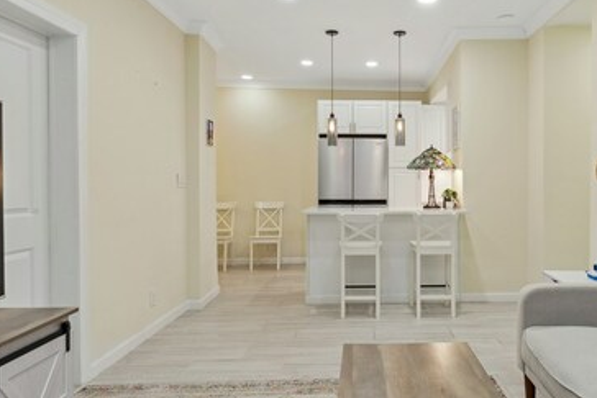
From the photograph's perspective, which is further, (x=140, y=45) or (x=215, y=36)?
(x=215, y=36)

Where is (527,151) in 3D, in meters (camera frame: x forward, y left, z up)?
(4.71, -2.35, 0.49)

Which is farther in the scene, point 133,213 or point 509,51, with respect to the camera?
point 509,51

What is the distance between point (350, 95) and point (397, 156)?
178 centimetres

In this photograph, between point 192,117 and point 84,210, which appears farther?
point 192,117

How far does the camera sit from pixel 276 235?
7614mm

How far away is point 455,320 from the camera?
4.35 meters

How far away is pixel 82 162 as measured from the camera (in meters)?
3.24

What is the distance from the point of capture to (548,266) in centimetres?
427

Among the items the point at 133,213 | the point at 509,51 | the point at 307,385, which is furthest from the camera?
the point at 509,51

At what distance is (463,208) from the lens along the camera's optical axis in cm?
495

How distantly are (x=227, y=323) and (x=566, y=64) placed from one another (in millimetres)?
3926

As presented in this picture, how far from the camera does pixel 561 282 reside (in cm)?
272

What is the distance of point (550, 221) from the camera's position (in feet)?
14.0

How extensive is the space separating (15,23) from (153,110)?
1.42 metres

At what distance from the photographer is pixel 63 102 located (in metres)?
3.20

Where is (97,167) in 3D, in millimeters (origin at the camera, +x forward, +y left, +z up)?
(3436, 1275, 220)

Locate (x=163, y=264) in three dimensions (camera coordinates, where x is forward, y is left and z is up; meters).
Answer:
(4.56, 1.13, -0.55)

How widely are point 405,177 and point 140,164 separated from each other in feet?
11.0

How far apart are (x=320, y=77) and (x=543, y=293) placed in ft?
17.7

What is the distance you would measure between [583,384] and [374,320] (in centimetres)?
275

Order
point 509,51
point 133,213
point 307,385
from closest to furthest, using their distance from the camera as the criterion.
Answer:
point 307,385 → point 133,213 → point 509,51

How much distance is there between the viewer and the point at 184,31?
4.96 metres
